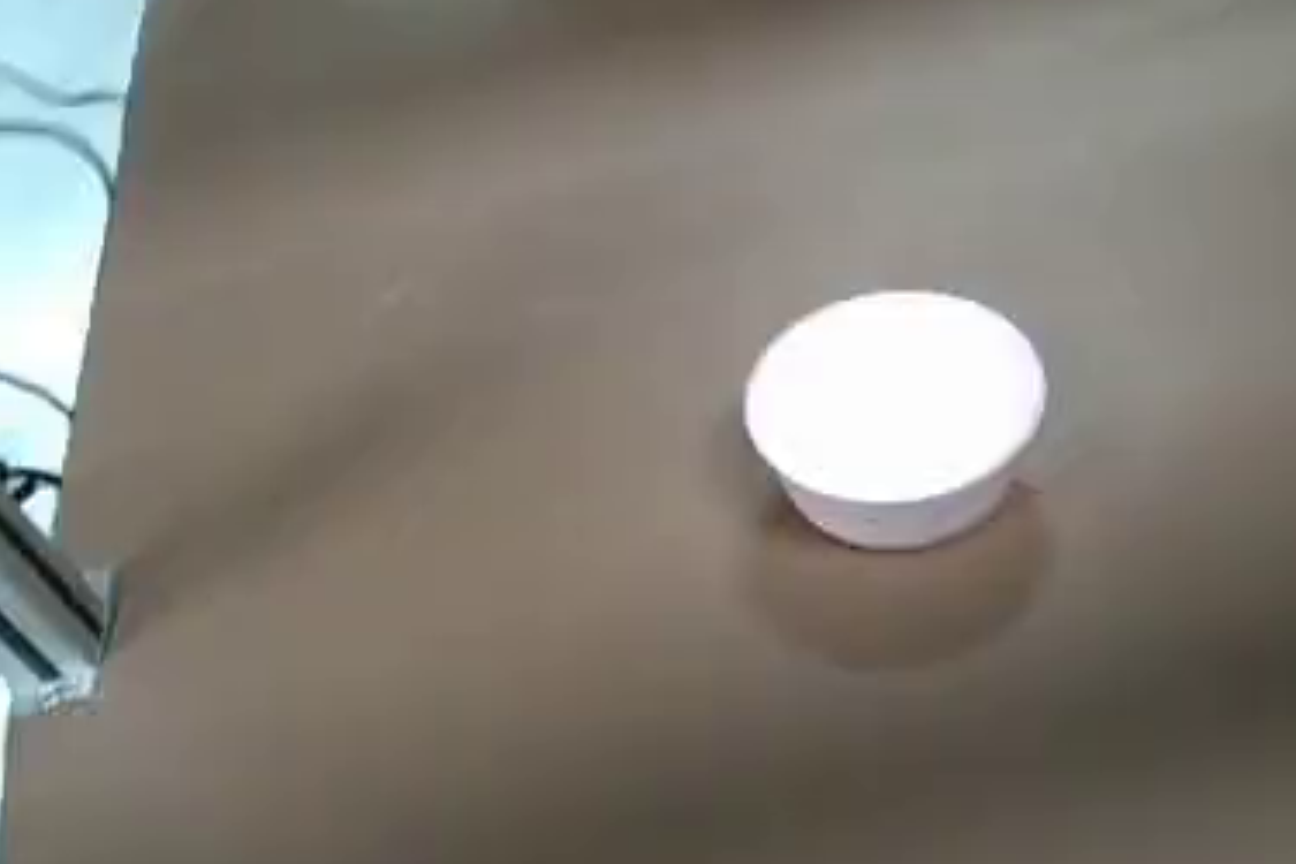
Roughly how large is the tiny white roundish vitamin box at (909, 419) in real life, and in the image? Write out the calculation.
Actual span ≈ 11.8 cm
Edges: (748, 419), (1041, 419)
Span in pixels = 1041 − 748 = 293 px
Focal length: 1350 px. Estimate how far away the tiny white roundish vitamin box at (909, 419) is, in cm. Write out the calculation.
Distance from the camera = focal length × actual span ÷ span in pixels = 1350 × 11.8 ÷ 293 = 54.4 cm
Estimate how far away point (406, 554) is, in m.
0.606
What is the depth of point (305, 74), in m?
0.879
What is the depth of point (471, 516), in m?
0.612
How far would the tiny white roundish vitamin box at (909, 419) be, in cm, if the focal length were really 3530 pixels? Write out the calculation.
Distance from the camera = focal length × actual span ÷ span in pixels = 3530 × 11.8 ÷ 293 = 142.2 cm
